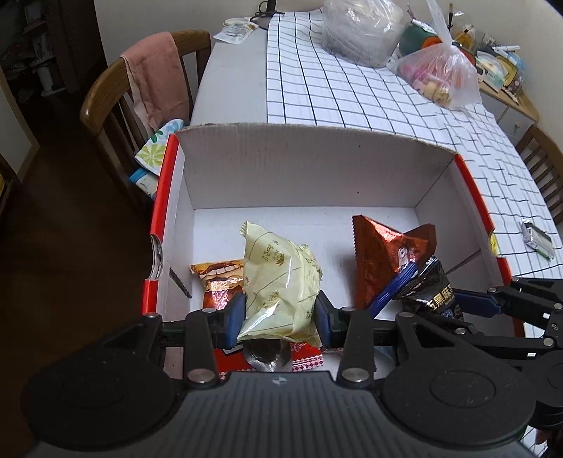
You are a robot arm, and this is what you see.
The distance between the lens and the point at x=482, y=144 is 17.2 inches.
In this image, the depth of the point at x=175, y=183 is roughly 6.9 inches.
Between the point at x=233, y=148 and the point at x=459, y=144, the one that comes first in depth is the point at x=233, y=148.
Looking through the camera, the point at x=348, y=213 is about 11.6 inches away.
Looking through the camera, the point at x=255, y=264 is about 5.8 inches away.
